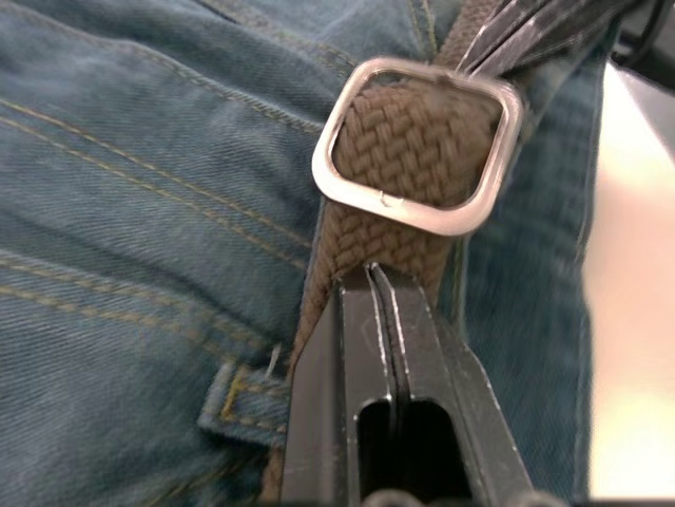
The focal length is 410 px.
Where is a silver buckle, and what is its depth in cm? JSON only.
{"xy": [456, 221], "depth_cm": 9.1}
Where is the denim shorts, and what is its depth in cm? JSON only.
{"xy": [162, 120], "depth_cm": 11.9}
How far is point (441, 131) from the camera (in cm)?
9.3
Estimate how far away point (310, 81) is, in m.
0.139
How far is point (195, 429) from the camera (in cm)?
8.2
